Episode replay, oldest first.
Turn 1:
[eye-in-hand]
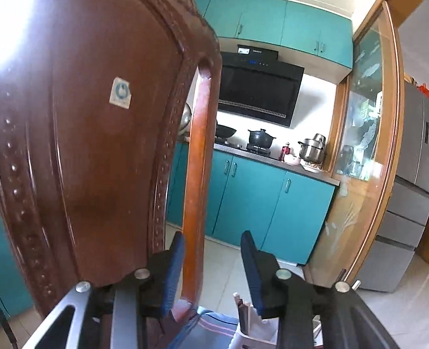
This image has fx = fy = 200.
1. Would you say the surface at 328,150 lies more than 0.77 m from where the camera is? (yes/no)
yes
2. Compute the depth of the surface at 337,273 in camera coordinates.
roughly 0.890 m
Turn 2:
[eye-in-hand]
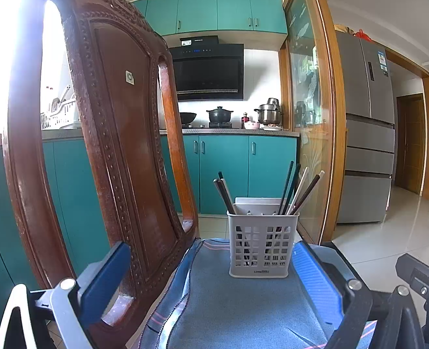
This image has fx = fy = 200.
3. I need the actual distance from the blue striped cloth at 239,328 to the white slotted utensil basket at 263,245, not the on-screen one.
roughly 0.175 m
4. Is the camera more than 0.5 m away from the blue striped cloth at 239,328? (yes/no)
no
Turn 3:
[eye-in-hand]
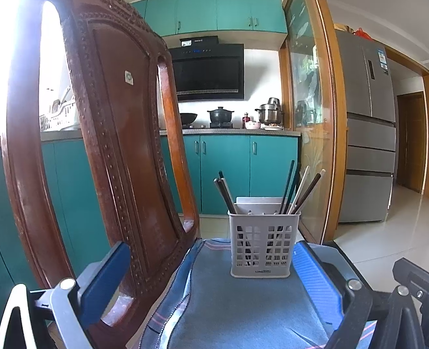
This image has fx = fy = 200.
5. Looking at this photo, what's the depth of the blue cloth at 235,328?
roughly 0.253 m
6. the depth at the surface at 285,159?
roughly 1.636 m
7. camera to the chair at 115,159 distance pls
roughly 0.240 m
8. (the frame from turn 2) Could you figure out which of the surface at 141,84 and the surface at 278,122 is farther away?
the surface at 278,122
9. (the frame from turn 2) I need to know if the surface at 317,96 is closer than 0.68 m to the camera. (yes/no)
no
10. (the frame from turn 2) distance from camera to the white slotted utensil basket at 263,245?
roughly 0.380 m
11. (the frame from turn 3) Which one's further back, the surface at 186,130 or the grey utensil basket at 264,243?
the surface at 186,130
